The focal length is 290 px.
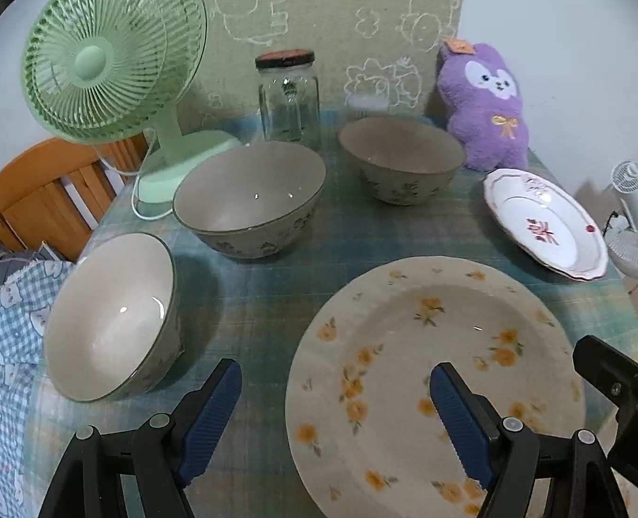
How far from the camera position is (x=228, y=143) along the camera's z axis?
1.256 ft

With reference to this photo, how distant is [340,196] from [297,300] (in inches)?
5.46

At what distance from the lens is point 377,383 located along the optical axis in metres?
0.169

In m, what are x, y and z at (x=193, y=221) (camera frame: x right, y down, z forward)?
(-0.099, -0.031, 0.211)

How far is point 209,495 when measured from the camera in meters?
0.130

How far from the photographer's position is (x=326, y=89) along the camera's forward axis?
0.417 metres

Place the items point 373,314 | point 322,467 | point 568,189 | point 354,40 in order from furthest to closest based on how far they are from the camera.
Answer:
point 568,189
point 354,40
point 373,314
point 322,467

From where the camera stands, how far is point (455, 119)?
33.8 cm

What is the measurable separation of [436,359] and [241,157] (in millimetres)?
242

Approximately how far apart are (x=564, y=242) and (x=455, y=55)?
11.78 inches

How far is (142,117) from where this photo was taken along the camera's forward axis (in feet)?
0.772

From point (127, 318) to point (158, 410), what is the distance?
7.6 cm

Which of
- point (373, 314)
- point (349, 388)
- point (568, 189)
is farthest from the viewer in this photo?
point (568, 189)

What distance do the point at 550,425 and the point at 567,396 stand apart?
24 millimetres

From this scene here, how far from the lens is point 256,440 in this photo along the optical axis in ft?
0.517

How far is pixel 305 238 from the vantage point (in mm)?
271

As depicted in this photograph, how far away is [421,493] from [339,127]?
457mm

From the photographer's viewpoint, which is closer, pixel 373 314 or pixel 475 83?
pixel 373 314

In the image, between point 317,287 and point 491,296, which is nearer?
point 491,296

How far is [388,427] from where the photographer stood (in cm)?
15.1

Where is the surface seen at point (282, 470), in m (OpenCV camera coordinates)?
(-0.025, 0.131, 0.144)

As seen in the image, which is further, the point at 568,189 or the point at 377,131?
the point at 568,189

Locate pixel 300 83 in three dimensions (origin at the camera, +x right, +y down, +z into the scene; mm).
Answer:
(-24, -206, 291)
